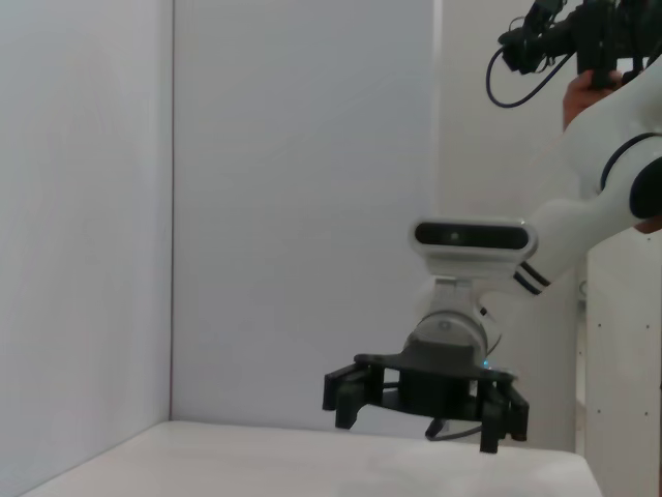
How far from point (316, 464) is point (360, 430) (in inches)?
5.18

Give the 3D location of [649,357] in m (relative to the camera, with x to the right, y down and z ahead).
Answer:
(0.796, 0.260, 1.560)

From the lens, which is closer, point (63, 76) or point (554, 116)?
point (63, 76)

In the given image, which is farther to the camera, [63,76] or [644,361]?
[644,361]

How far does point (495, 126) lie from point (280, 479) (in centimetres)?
110.3

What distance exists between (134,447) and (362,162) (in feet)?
1.572

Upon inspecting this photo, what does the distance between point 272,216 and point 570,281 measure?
0.968 metres

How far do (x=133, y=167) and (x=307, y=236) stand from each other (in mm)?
246

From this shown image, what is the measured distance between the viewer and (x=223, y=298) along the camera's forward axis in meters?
0.909

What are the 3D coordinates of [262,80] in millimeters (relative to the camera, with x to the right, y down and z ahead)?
(-86, -238, 877)

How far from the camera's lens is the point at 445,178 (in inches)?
61.90

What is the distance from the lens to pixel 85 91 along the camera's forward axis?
716mm

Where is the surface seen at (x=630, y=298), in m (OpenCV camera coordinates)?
(0.753, 0.116, 1.563)

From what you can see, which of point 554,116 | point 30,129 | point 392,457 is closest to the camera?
point 30,129

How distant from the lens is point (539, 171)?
5.039 feet

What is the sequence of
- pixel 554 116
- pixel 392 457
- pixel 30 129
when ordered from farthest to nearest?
pixel 554 116 → pixel 392 457 → pixel 30 129

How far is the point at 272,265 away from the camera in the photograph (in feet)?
2.915

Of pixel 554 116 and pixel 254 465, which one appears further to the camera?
pixel 554 116

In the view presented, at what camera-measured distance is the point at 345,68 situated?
2.796 feet

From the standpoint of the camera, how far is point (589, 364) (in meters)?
1.586

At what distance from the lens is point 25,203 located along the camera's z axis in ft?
2.066

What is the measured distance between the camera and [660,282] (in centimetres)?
154.7

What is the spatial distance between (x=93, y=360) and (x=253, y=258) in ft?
0.833
